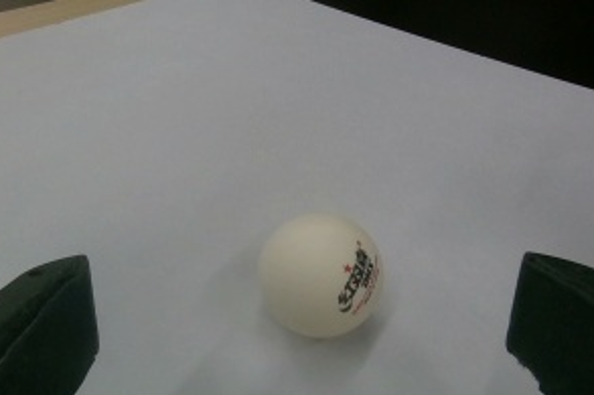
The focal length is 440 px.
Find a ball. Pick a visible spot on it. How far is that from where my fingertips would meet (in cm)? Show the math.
Where the fingertips would meet: pixel (295, 272), depth ≈ 11.4 cm
Ball: pixel (321, 274), depth ≈ 12.5 cm
Ahead = object depth - fingertip depth = 12.5 - 11.4 = 1.1 cm
Right of the fingertips ≈ 0.8 cm
Down from the fingertips ≈ 0.1 cm
Distance = √(ahead² + right² + down²) = √(1.1² + 0.8² + 0.1²) = 1.4 cm
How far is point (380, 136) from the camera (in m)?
0.245
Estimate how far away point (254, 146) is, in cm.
22.8
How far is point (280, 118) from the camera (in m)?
0.250
